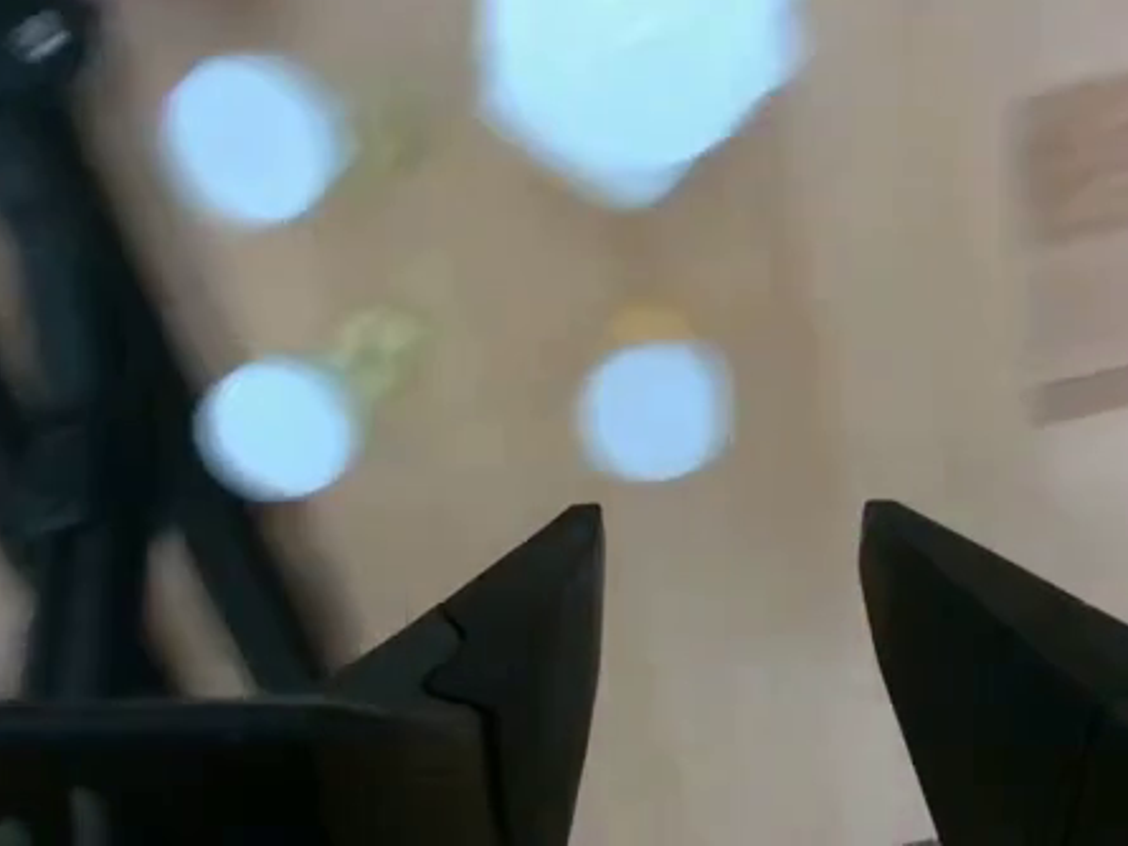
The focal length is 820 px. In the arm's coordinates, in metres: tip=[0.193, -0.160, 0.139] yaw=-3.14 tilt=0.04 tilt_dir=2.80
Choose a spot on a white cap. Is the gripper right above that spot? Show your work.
White cap: pixel (275, 419)
Where the gripper would land: (704, 419)
Gap right in the image ~ -0.078 m
Gap up in the image ~ 0.001 m
Image right, in the arm's axes = (cos(yaw), sin(yaw)) = (cos(-3.14), sin(-3.14)) = (-1.000, -0.002)
Image up, in the arm's axes = (-sin(yaw), cos(yaw)) = (0.002, -1.000)
Move = gap right * image right + gap up * image up = -0.078 * (-1.000, -0.002) + 0.001 * (0.002, -1.000) = (0.078, -0.001) m
New position = tip + move = (0.193, -0.160) + (0.078, -0.001) = (0.271, -0.161) m
Length of the move = sqrt(0.078**2 + (-0.001)**2) = 0.078 m
Lined up (within 0.02 m)? 0.078 >= 0.02, so no
